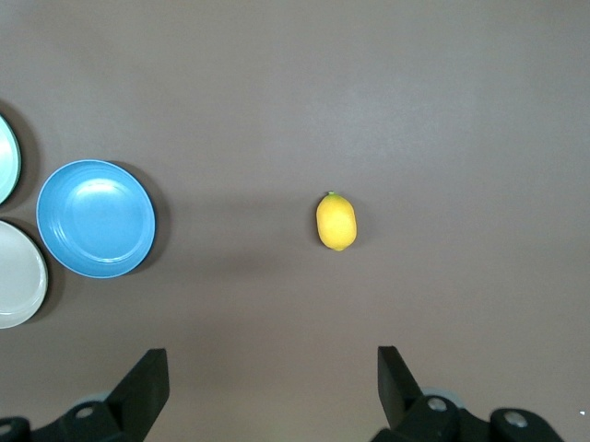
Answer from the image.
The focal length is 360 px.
Relative to the gripper's fingertips, the lemon is positioned 71 millimetres to the right, 28 millimetres up and 381 millimetres forward.
